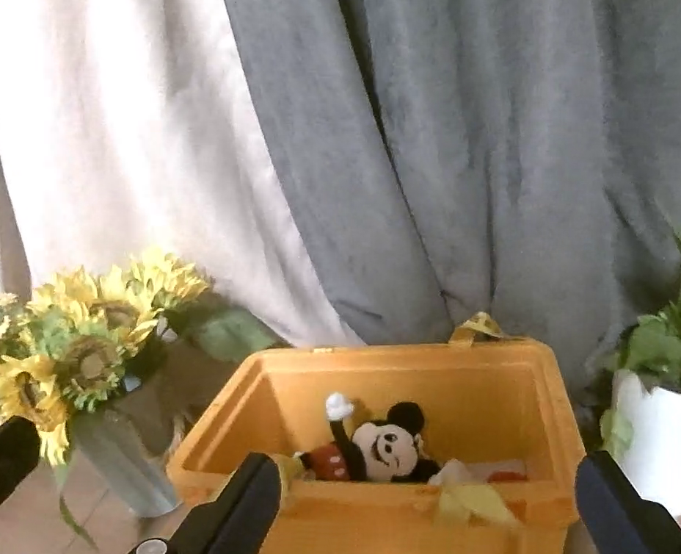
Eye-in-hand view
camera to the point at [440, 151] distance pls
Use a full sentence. The point at [440, 151] is at a depth of 15.2 inches.
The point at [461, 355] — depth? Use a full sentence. From where the picture was taken, the point at [461, 355] is about 15.3 inches away.
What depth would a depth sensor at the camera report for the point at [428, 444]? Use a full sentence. Seen from the camera, the point at [428, 444] lies at a depth of 16.6 inches.
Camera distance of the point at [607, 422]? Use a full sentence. From where the picture was taken, the point at [607, 422] is about 11.3 inches away.
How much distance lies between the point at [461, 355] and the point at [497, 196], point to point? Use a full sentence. The straight-line distance between the point at [461, 355] and the point at [497, 196] is 5.8 inches.
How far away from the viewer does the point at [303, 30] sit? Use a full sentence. The camera is separated from the point at [303, 30] by 13.9 inches.
